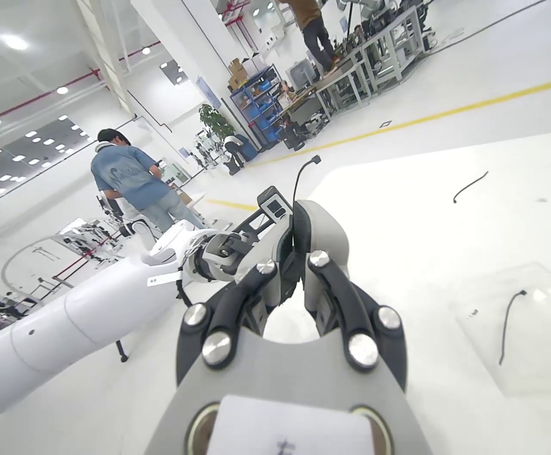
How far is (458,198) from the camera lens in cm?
36.3

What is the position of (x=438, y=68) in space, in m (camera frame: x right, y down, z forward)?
(2.130, -2.090, 2.788)

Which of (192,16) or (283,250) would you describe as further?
(192,16)

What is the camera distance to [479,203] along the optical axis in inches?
13.15

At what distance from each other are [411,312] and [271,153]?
4.79 metres

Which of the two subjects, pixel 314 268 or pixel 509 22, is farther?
pixel 509 22

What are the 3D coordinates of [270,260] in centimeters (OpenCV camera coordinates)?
(-1.0, 2.2, 8.6)

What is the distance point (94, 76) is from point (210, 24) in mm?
3781

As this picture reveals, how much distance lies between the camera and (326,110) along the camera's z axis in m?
3.79

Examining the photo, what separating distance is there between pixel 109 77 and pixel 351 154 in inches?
279.58

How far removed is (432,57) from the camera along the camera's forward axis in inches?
128.51

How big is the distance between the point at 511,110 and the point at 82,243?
271.52 inches

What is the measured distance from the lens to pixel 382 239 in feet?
1.27

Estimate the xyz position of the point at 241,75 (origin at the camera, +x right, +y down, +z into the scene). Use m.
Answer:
(-1.113, -3.036, 4.226)

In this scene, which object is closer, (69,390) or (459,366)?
(459,366)

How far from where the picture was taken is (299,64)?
3.66 m

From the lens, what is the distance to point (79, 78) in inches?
196.44

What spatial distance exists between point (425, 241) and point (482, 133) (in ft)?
5.63

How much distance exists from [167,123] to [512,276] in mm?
7454

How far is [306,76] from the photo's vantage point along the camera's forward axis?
3737 mm

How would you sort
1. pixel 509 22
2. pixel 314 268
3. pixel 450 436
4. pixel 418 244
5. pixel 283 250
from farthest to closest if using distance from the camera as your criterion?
pixel 509 22 → pixel 418 244 → pixel 450 436 → pixel 283 250 → pixel 314 268

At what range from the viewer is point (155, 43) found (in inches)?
212.61

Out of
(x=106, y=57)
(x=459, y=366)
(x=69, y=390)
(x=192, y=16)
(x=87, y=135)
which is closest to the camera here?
(x=459, y=366)
